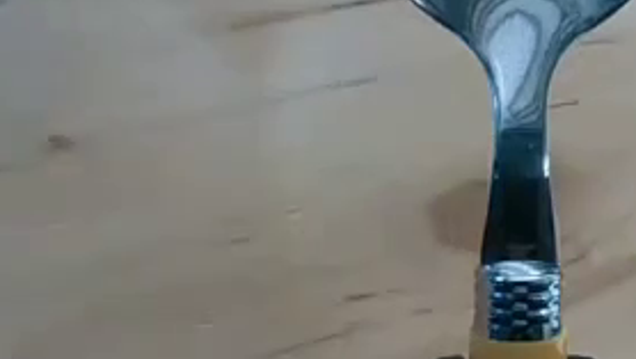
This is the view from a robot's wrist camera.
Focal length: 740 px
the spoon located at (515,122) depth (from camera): 9 cm
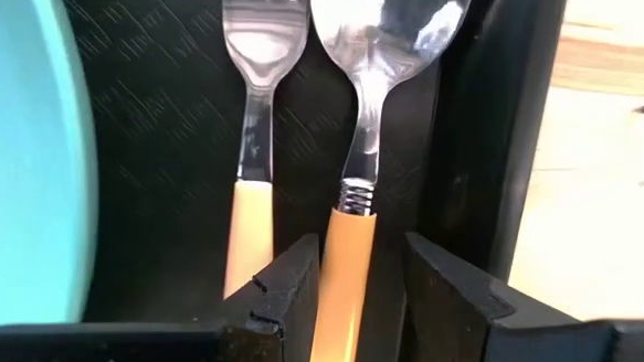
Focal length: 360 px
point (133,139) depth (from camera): 10 cm
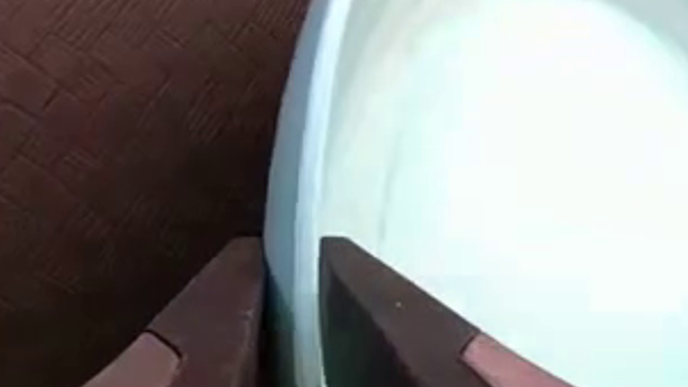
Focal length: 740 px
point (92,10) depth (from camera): 15 cm
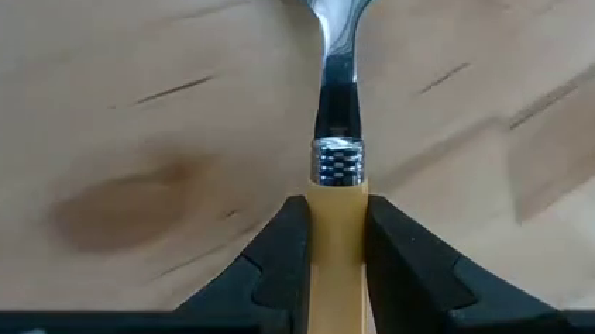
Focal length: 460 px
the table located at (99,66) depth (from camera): 9 cm
